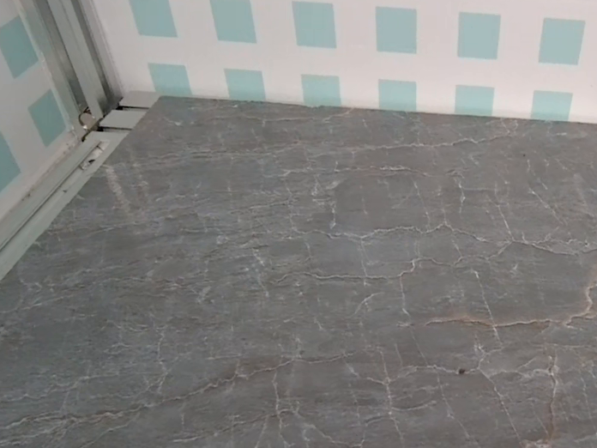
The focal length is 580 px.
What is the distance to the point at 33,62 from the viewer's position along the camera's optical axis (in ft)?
1.569

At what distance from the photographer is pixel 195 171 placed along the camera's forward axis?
1.258 feet

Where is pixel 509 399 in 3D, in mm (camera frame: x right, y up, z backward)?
(88, -69, -223)

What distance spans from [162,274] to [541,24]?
29.5 centimetres

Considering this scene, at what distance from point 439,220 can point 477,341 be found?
8.6 centimetres

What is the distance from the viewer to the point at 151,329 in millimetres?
287

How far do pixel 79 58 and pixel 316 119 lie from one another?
0.187 meters

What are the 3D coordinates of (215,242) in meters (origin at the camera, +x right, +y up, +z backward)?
(-0.040, -0.010, -0.329)

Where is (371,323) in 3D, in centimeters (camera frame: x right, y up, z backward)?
(3.5, -4.4, -26.8)

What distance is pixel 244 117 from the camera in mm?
429

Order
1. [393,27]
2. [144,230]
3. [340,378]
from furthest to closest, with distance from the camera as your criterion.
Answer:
1. [393,27]
2. [144,230]
3. [340,378]

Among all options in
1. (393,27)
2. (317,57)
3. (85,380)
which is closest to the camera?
(85,380)

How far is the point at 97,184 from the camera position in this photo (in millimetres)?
384

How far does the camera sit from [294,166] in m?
0.376

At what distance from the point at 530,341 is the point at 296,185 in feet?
0.561

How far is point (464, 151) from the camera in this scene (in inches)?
14.50

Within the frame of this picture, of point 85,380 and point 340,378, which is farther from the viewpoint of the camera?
point 85,380

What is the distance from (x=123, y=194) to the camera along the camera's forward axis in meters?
0.373

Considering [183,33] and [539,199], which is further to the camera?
[183,33]

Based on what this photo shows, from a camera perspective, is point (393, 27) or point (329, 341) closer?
point (329, 341)

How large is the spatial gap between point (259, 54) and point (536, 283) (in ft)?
0.936

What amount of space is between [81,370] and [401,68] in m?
0.293

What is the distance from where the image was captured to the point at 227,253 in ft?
1.053
